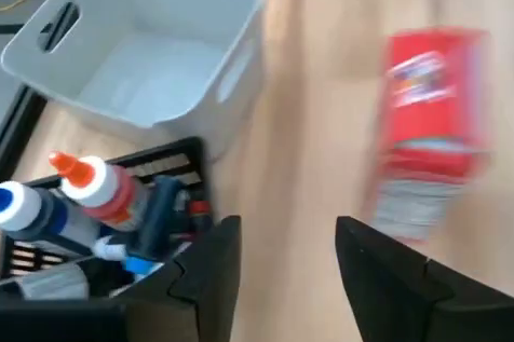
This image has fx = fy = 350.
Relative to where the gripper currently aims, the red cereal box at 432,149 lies 2.3 inches to the right and 0.7 inches up.
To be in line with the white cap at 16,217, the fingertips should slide 5.8 inches to the left.
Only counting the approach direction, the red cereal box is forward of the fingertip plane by 1.4 inches.
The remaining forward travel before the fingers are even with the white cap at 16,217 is 3.1 inches.
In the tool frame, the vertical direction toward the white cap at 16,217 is down.
